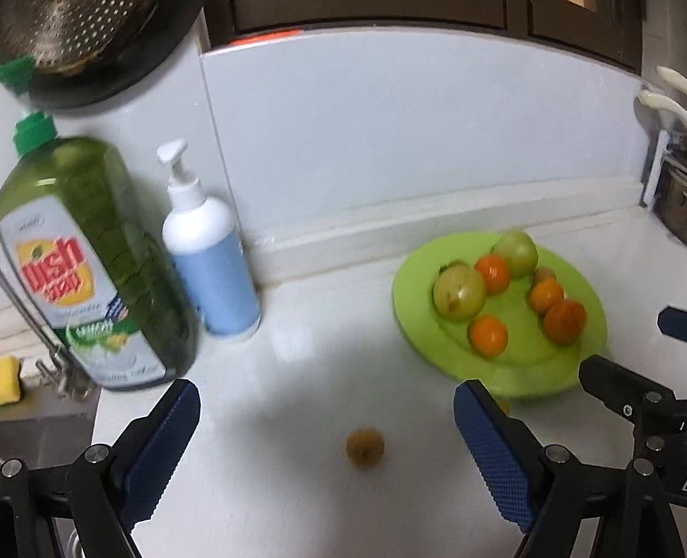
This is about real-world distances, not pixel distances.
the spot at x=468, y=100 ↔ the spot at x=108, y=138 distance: 36.4 centimeters
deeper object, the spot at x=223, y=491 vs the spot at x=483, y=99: The spot at x=483, y=99
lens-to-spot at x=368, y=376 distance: 27.6 centimeters
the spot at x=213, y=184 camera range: 30.6 centimeters
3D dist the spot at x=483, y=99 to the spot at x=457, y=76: 4.3 centimeters
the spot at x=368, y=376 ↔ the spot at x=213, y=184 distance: 22.7 centimeters
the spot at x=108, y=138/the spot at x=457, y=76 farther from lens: The spot at x=457, y=76
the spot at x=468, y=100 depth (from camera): 31.9 centimeters
